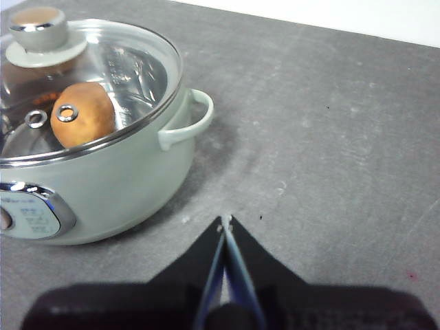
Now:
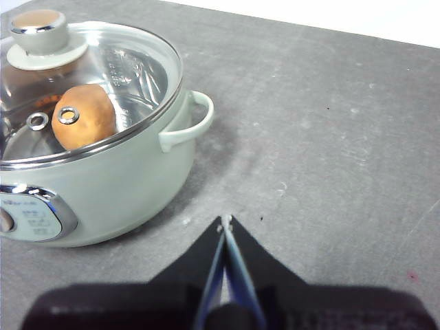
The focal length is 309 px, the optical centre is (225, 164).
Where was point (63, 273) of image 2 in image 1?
[62, 272]
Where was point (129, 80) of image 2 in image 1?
[129, 78]
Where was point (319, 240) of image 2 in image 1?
[318, 239]
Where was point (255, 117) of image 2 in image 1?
[255, 116]
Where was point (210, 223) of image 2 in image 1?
[209, 222]
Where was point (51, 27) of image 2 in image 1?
[50, 25]
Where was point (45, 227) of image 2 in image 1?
[43, 225]
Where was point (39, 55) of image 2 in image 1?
[38, 52]
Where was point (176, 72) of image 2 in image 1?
[176, 70]
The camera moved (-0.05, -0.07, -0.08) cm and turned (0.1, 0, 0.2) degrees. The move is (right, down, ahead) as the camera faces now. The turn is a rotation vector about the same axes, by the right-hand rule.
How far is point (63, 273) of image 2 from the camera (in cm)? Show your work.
In image 1: (62, 272)
Lens distortion: small
Without the rotation = (62, 272) rotated by (-0.1, 0, -0.2) degrees = (62, 273)
Parallax in x = 62 − 63 = -1 px, too small to triangulate
Depth ≈ 31.2 cm
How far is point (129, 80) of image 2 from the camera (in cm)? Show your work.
In image 1: (129, 78)
Lens distortion: small
Without the rotation = (129, 78) rotated by (-0.1, 0, -0.2) degrees = (129, 79)
Parallax in y = 79 − 80 = -1 px, too small to triangulate
Depth ≈ 37.2 cm
